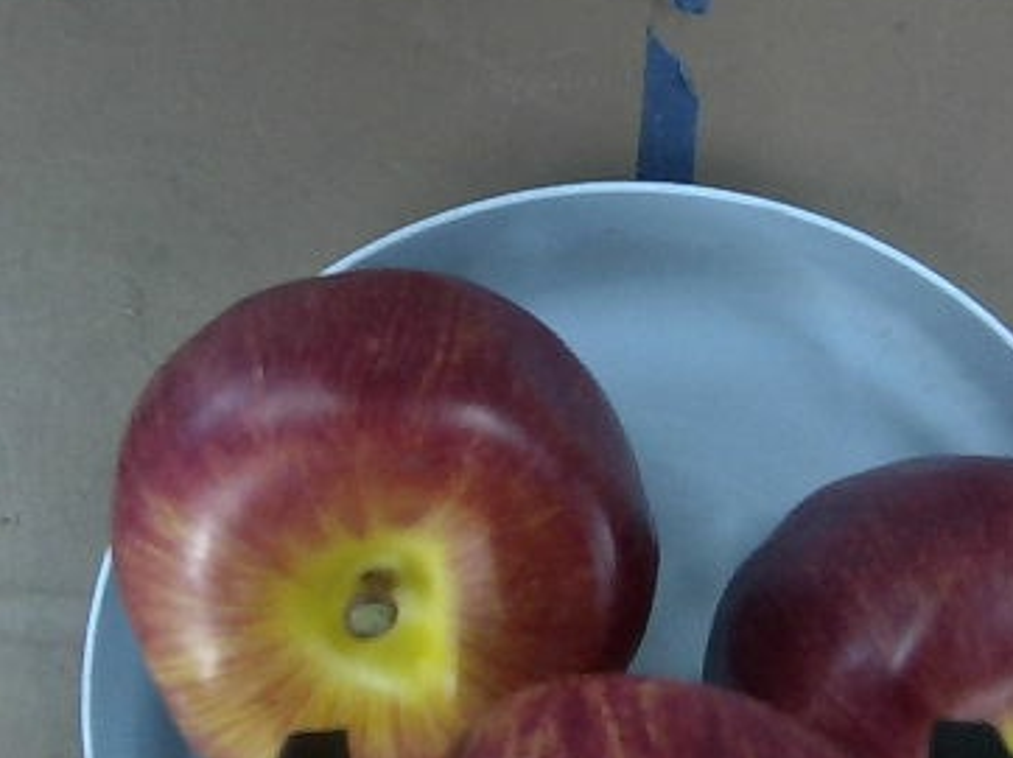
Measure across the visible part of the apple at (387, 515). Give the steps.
True size ≈ 7.0 cm
Edge pixels: (157, 686), (586, 368)
Size in the image = √((586 − 157)² + (686 − 368)²) = 534 px
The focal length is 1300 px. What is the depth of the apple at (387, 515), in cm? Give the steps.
Distance from the camera = focal length × true size / size in the image = 1300 × 7.0 / 534 = 17.0 cm
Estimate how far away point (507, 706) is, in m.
0.14
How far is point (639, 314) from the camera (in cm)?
21.9
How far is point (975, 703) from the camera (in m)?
0.16
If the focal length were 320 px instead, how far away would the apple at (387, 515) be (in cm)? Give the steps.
Distance from the camera = focal length × true size / size in the image = 320 × 7.0 / 534 = 4.2 cm
